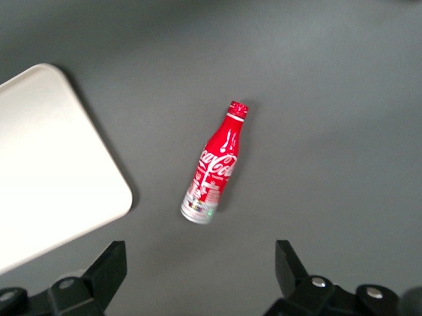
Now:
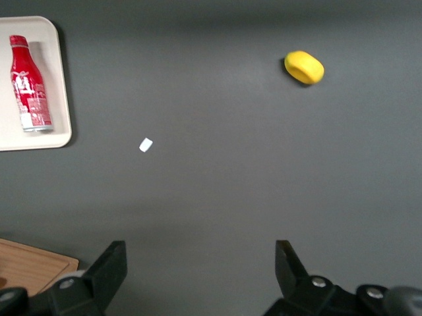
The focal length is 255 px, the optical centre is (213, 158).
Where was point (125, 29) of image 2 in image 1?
[143, 31]
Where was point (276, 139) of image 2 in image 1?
[406, 89]
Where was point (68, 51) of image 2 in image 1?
[86, 93]
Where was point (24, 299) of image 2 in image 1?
on the gripper
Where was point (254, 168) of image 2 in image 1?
[386, 142]
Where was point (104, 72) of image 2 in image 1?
[139, 99]
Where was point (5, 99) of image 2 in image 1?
[43, 183]
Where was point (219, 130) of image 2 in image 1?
[320, 111]
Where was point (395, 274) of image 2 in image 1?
out of view
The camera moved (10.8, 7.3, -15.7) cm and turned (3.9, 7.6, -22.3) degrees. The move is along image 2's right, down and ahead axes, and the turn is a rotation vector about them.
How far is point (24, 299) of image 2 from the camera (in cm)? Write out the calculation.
Same point in image 1: it moves with the camera, so can't triangulate
Depth: about 9.2 cm
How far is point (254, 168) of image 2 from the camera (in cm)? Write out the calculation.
Same point in image 1: (386, 142)
Lens distortion: small
With the camera's turn undone = (386, 142) rotated by (-3.9, -7.6, 22.3) degrees = (333, 216)
Shift in x = 333 - 254 = 79 px
Pixels from centre = 333 - 213 = 120 px
Depth = (focal length * move right - pixels from centre * move ahead) / shift = (255 * 10.8 - 120 * (-15.7)) / 79 = (2754 - (-1884)) / 79 = 4638 / 79 = 58.7 cm
